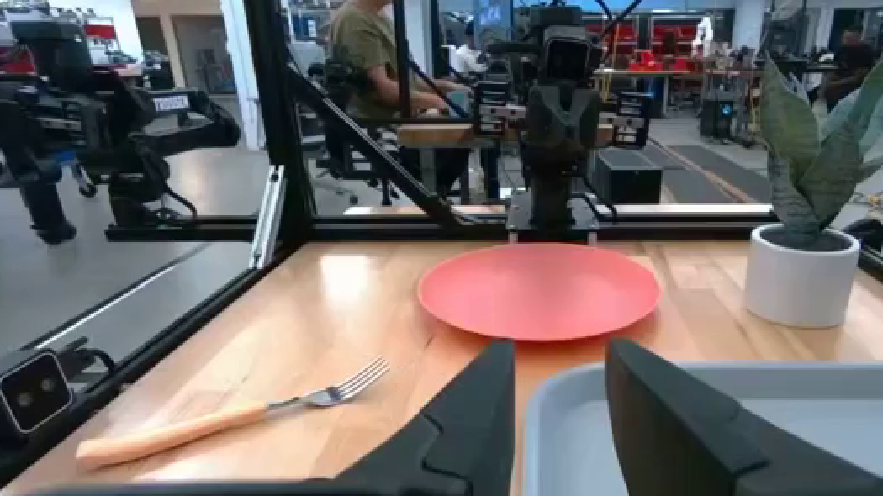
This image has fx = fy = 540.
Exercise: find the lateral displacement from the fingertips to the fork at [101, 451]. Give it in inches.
left by 10.8
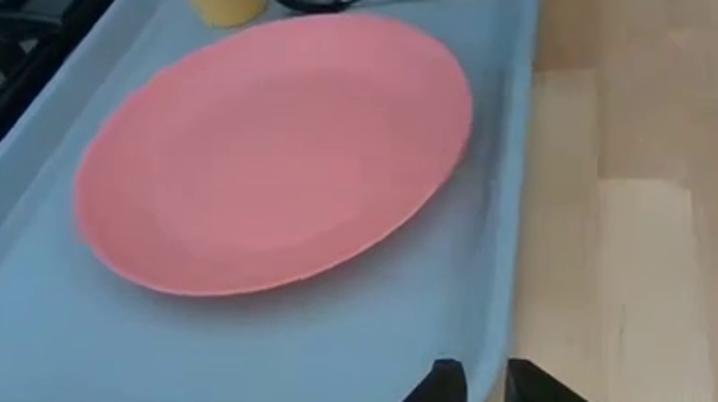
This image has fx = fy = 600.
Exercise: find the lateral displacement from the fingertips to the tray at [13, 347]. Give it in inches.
left by 9.5
